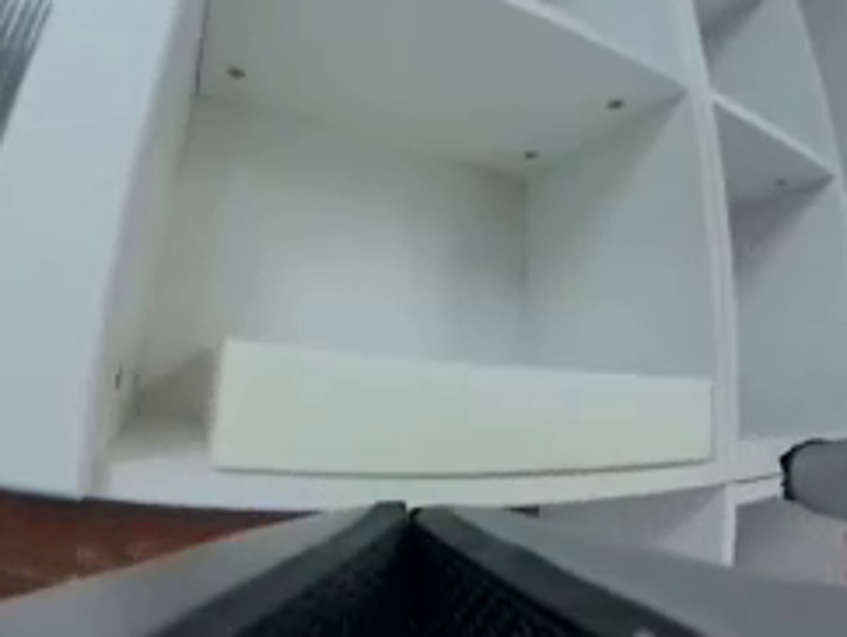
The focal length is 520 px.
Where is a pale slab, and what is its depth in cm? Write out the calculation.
Position in the image: (453, 407)
Edges: (456, 476), (466, 360)
Span in pixels = √((466 − 456)² + (476 − 360)²) = 116 px
True span ≈ 5.9 cm
Distance from the camera = focal length × true span ÷ span in pixels = 520 × 5.9 ÷ 116 = 26.4 cm
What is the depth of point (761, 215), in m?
0.629
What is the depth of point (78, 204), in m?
0.193
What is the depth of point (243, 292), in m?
0.472
